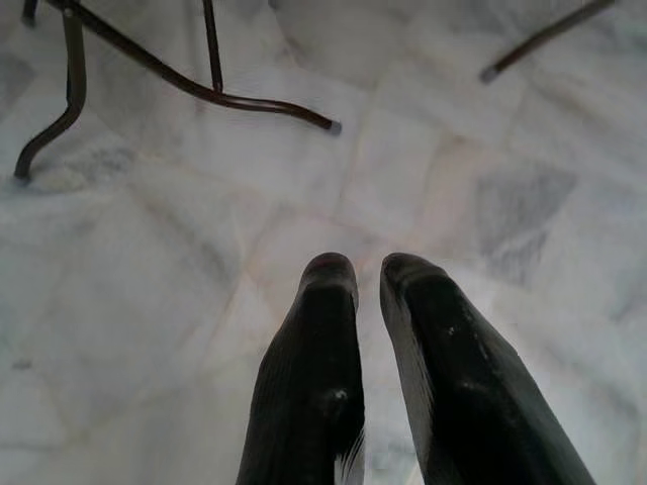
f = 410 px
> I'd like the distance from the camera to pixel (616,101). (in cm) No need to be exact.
Approx. 82 cm
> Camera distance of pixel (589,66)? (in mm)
Approx. 846 mm
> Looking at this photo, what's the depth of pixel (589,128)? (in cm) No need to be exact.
Approx. 81 cm
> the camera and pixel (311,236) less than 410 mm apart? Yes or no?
No
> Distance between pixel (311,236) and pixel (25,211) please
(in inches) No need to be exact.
Approx. 23 in
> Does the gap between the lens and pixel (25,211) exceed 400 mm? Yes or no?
Yes
